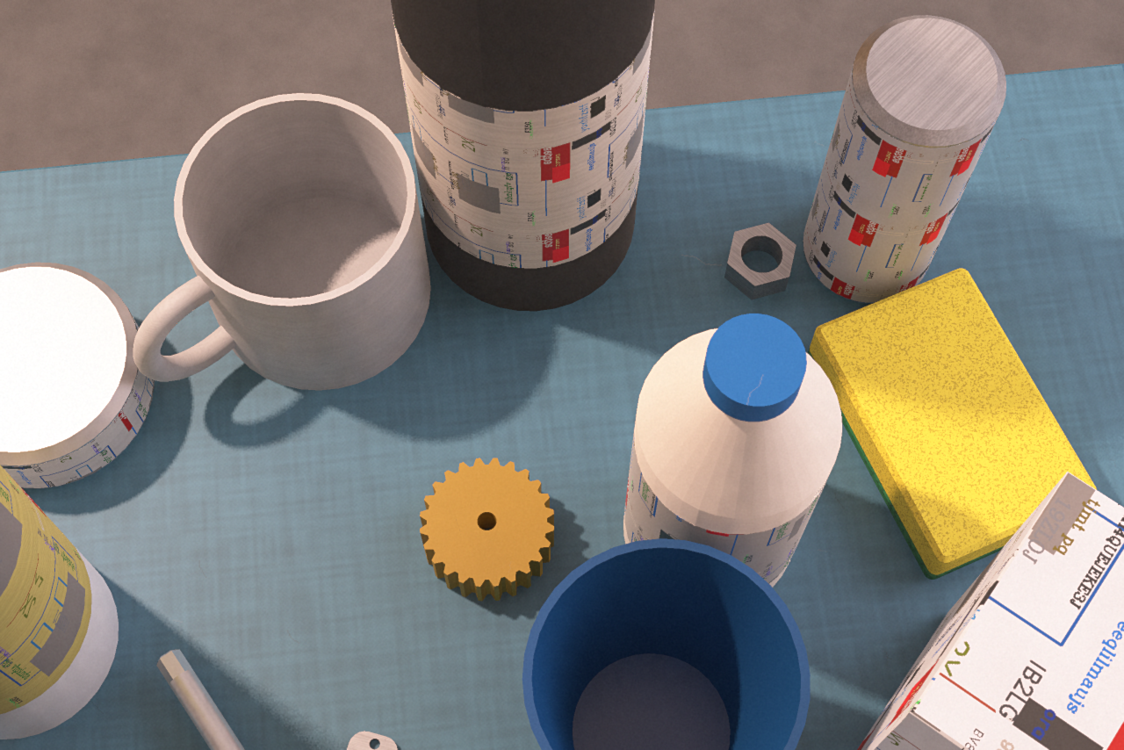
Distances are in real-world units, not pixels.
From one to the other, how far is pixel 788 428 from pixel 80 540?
293mm

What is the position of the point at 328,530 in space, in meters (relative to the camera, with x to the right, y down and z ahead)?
(-0.091, 0.060, 0.652)

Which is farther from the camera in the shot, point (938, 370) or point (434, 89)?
point (938, 370)

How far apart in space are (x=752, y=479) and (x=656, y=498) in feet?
0.140

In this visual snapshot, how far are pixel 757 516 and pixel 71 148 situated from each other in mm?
1112

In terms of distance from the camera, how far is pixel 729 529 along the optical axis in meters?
0.544

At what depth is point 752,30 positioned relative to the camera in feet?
5.071

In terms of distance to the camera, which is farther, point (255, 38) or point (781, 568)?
point (255, 38)

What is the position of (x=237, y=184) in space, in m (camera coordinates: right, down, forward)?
(-0.129, -0.075, 0.666)

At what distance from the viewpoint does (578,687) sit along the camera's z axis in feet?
2.018

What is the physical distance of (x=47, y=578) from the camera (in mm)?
548

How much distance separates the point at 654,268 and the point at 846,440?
4.20 inches

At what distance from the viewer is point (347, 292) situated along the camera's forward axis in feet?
1.977

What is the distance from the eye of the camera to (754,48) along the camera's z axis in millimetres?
1538

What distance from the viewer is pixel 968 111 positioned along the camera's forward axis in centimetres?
57.0

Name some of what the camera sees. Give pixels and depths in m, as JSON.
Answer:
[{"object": "nut", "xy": [765, 243], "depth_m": 0.693}, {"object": "can", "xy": [901, 155], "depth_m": 0.578}]

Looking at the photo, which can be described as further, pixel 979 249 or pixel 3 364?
pixel 979 249

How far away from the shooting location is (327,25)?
1547 mm
